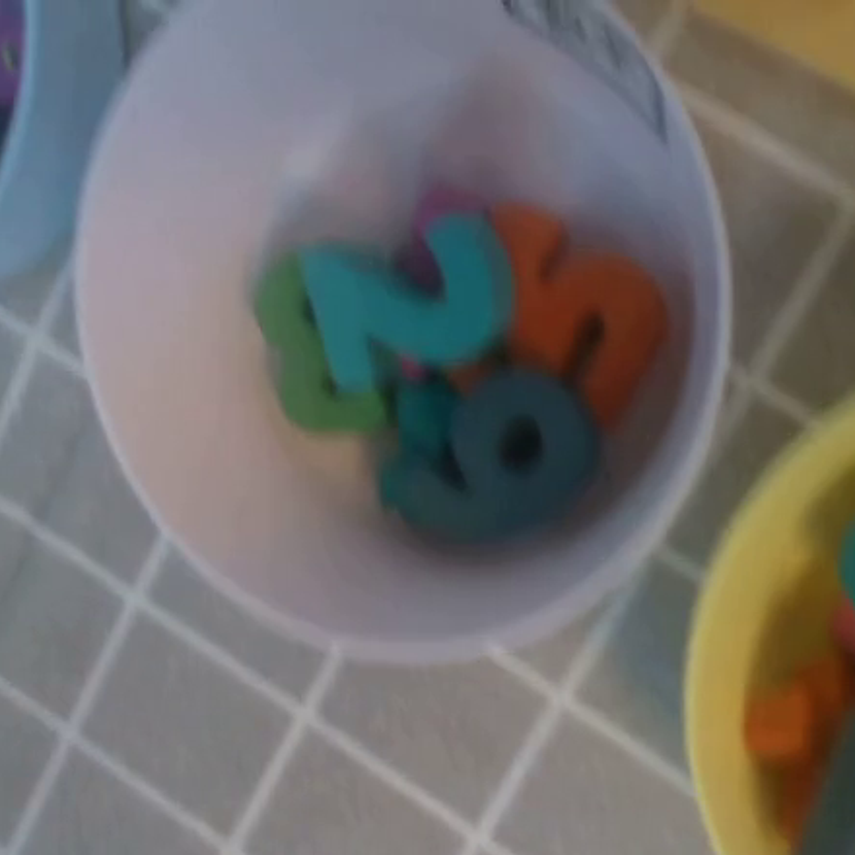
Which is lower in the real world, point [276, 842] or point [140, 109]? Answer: Point [276, 842].
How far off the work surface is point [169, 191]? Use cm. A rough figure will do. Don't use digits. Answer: Three centimetres.
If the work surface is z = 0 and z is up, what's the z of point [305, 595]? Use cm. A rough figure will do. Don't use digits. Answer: Four centimetres.
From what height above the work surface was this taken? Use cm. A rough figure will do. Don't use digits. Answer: Twenty-four centimetres.
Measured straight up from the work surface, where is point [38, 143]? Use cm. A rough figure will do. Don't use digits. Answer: Four centimetres.
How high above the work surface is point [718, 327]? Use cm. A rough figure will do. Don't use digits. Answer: Four centimetres.
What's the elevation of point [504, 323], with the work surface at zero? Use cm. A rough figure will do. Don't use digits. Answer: Two centimetres.
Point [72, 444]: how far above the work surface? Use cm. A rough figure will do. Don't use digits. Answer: Zero centimetres.
